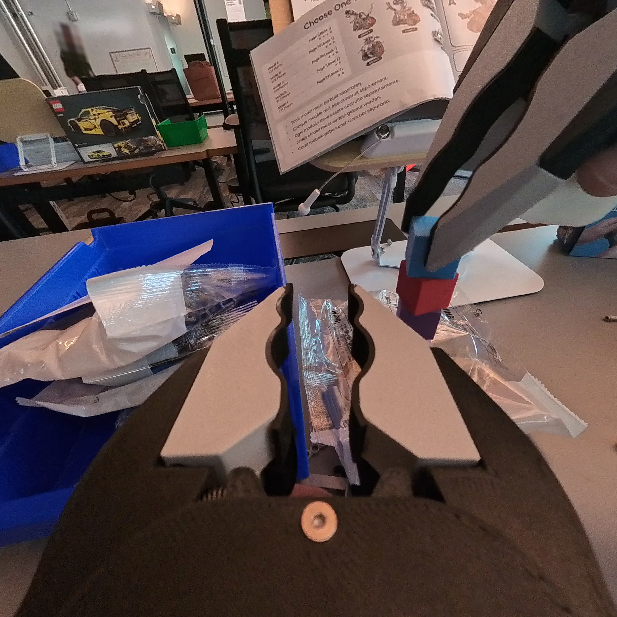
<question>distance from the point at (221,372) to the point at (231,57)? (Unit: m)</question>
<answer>Roughly 1.253 meters.</answer>
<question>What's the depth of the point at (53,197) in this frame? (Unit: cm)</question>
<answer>Roughly 160.1 centimeters.</answer>
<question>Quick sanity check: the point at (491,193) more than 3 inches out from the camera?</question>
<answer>Yes.</answer>
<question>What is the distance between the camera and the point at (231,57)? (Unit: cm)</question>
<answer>Roughly 99.6 centimeters.</answer>
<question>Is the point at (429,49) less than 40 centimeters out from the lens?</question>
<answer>Yes.</answer>
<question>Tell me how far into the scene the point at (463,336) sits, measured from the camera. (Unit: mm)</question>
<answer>Roughly 267 millimeters.</answer>
